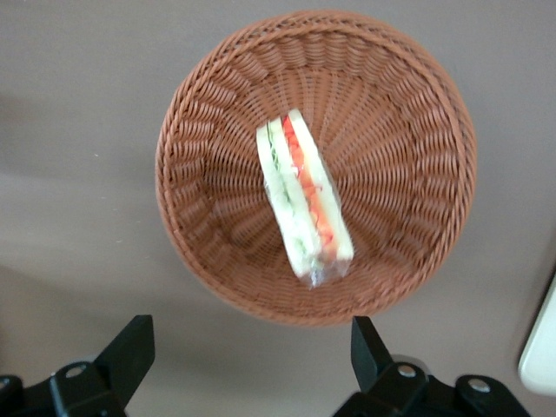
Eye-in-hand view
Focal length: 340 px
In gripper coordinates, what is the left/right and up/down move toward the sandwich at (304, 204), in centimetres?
Right: 3.2 cm, then up: 4.0 cm

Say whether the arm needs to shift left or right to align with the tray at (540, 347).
Right

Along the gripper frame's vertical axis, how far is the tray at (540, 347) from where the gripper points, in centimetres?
Down: 15.1 cm

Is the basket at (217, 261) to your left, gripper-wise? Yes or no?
Yes

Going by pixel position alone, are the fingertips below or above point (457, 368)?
Above

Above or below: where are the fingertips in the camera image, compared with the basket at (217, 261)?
Below

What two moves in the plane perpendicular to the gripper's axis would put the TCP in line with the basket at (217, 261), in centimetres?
Left: 5.3 cm, then down: 3.0 cm

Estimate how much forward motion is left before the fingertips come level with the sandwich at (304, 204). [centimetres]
11.8 cm

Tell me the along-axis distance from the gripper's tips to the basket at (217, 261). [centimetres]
18.9 cm

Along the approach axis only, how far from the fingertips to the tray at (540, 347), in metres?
0.222 m

